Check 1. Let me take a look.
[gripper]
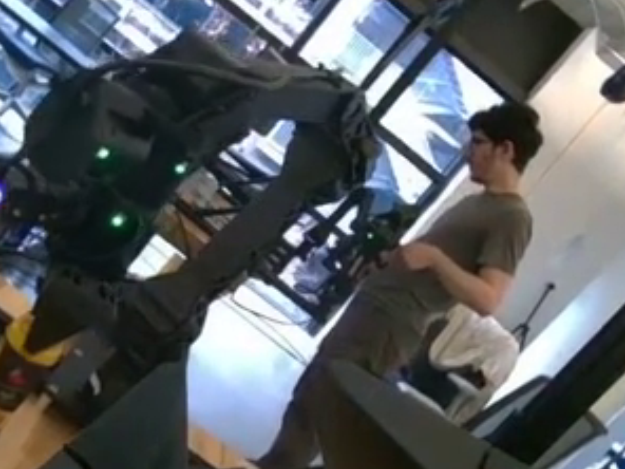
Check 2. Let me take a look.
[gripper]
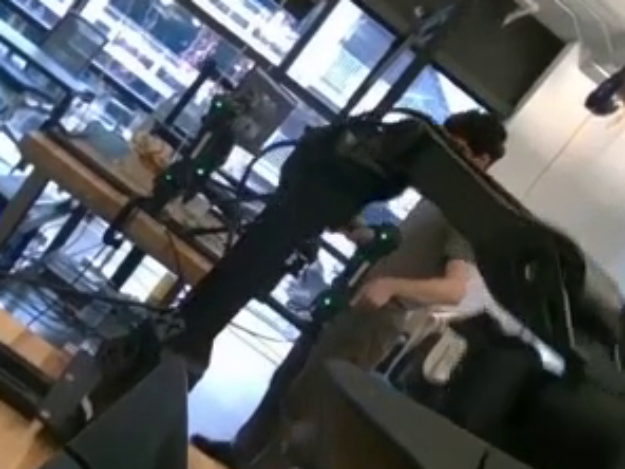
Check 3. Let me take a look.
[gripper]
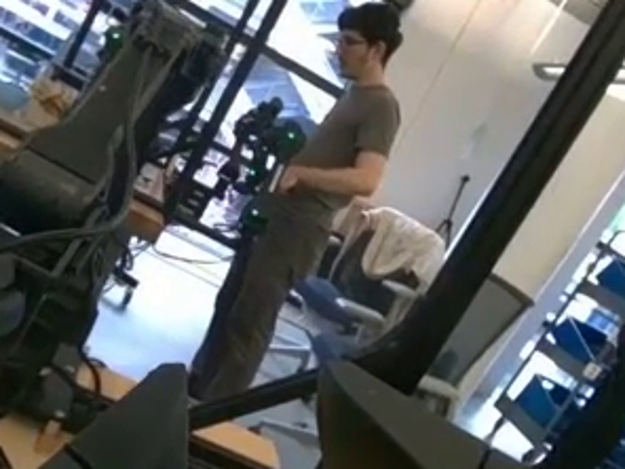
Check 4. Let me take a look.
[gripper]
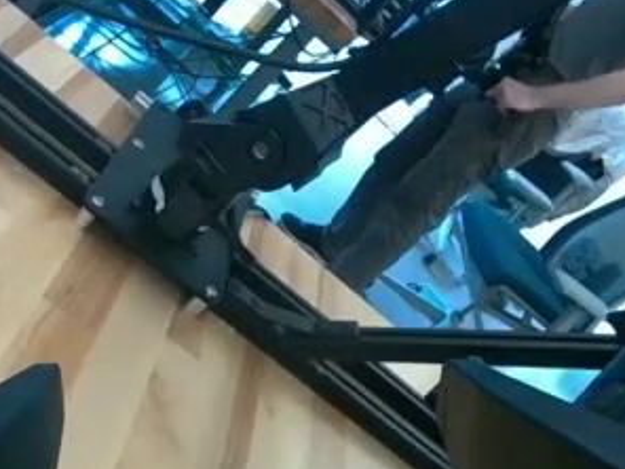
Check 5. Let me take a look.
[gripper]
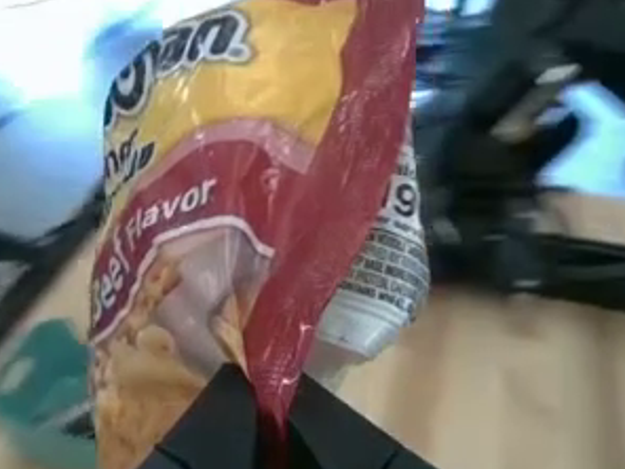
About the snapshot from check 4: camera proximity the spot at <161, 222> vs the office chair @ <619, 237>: The spot at <161, 222>.
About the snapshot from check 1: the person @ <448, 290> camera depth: 214 cm.
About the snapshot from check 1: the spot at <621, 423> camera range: 433 cm.
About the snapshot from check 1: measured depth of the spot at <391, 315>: 217 cm.
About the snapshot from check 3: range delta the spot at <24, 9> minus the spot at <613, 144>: -59 cm.
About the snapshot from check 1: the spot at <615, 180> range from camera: 460 cm.
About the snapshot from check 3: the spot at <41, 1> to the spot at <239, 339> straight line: 266 cm.
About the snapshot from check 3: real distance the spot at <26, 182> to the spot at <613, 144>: 451 cm.
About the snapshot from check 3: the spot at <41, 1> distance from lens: 389 cm.
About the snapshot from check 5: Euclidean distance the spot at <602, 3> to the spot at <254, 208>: 23 cm.
